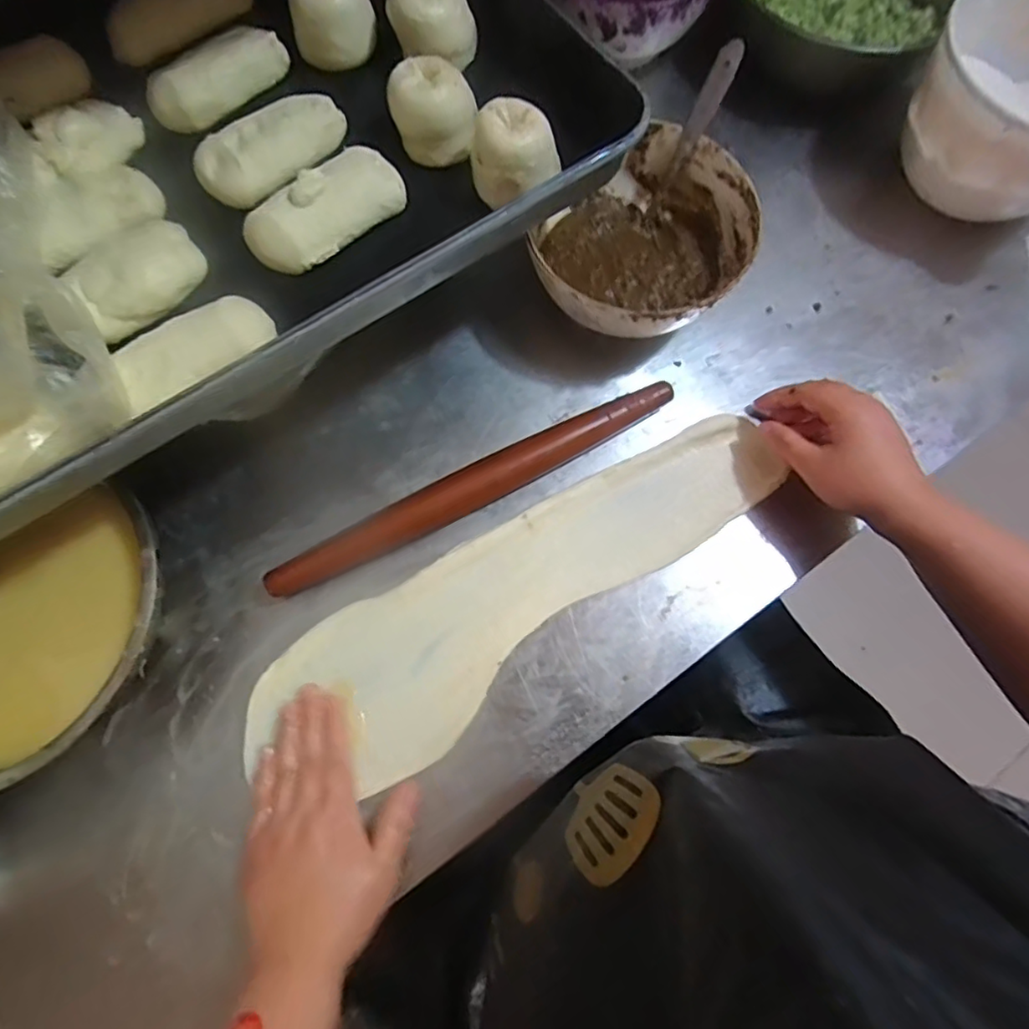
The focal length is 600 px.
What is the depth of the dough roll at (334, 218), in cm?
40.5
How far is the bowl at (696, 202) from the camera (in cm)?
49.2
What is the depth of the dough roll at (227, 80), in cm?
44.1
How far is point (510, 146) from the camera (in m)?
0.382
